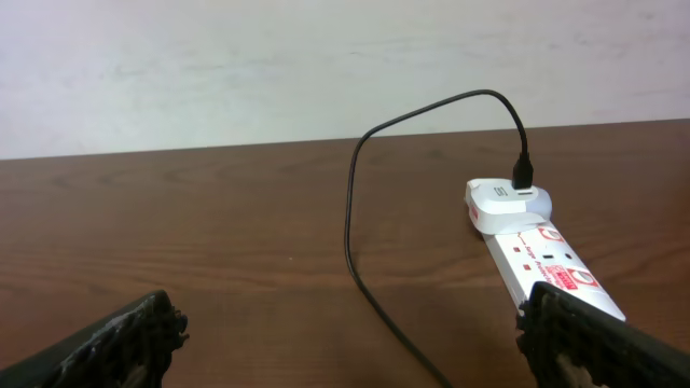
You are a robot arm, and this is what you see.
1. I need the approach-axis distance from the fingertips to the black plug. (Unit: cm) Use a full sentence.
Moving straight along its axis, the tool tip reaches the level of the black plug after 23.3 cm.
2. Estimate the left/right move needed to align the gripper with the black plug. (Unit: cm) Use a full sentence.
Lining my fingers up with the black plug takes a sideways move of 16.7 cm to the right.
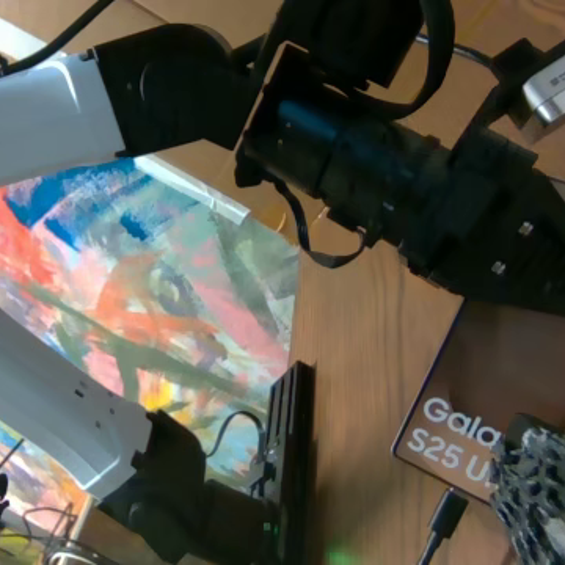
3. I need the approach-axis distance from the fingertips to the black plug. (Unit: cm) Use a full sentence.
Moving straight along its axis, the tool tip reaches the level of the black plug after 13.2 cm.
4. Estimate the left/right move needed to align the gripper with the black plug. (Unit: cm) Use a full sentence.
Lining my fingers up with the black plug takes a sideways move of 12.3 cm to the right.
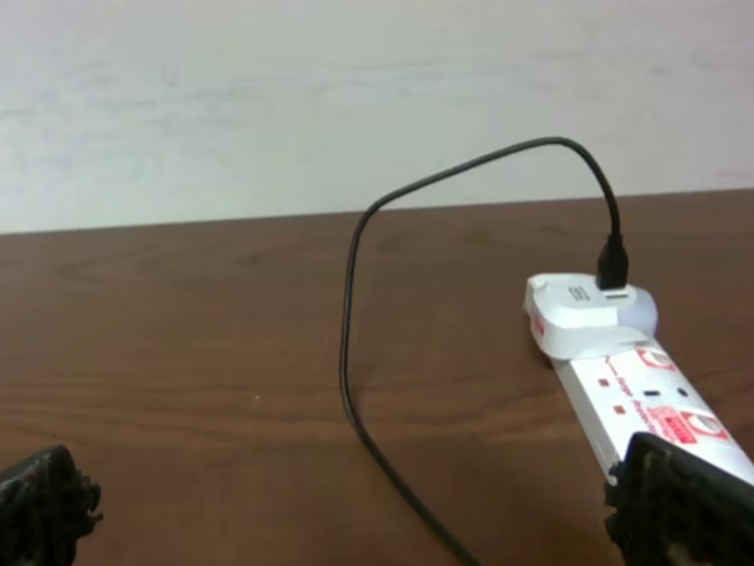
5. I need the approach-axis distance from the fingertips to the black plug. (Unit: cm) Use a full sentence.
Moving straight along its axis, the tool tip reaches the level of the black plug after 23.3 cm.
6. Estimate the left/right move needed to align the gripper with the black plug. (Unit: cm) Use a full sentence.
Lining my fingers up with the black plug takes a sideways move of 16.6 cm to the right.
